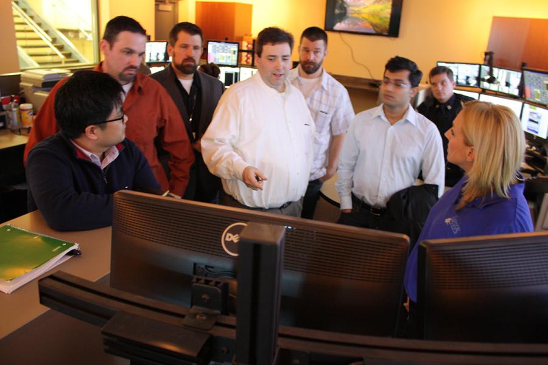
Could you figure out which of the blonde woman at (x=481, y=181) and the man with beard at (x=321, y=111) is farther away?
The man with beard
